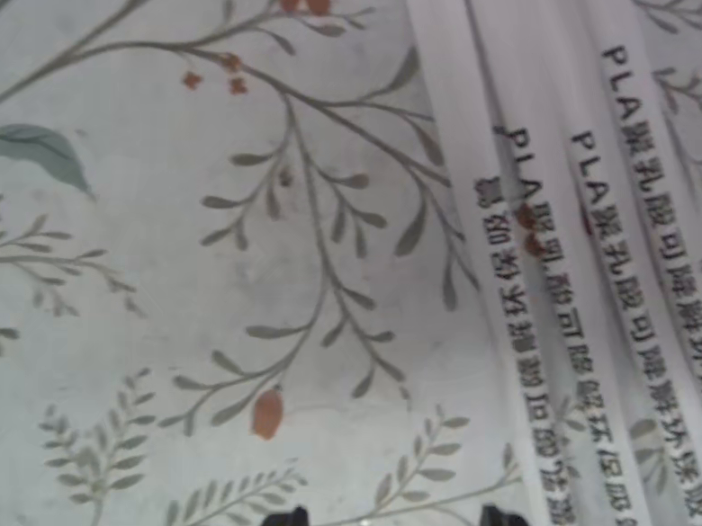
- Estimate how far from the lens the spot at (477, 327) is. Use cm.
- 14.0 cm.
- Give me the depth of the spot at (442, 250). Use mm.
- 138 mm.
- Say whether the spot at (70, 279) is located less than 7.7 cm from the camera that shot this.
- No.
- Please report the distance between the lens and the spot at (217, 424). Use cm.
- 15.1 cm.
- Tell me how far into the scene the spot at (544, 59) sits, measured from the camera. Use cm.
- 12.9 cm.
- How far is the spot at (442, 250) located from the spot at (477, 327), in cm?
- 1.9 cm.
